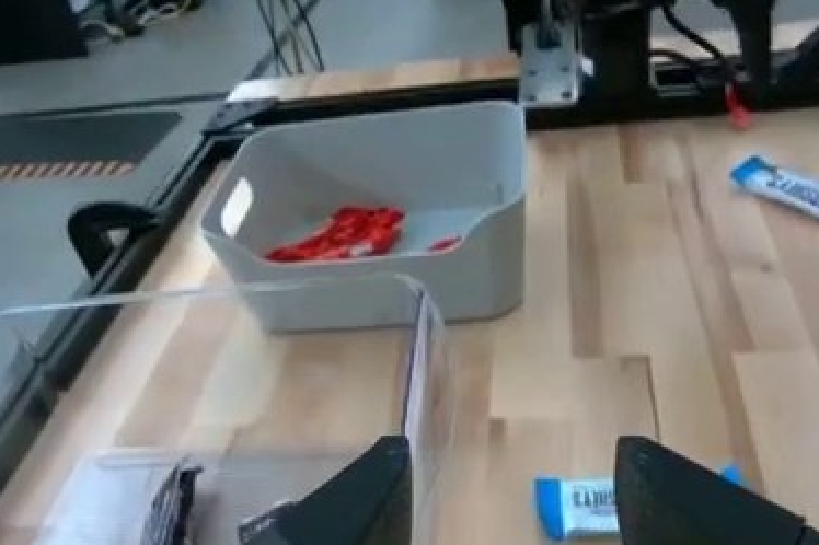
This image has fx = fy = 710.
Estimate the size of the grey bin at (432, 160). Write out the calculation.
Physical span ≈ 19.2 cm
Edges: (205, 232), (521, 207)
Span in the image = √((521 - 205)² + (232 - 207)²) = 317 px
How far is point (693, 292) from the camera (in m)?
0.429
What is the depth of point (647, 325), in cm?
41.4
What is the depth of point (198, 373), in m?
0.443
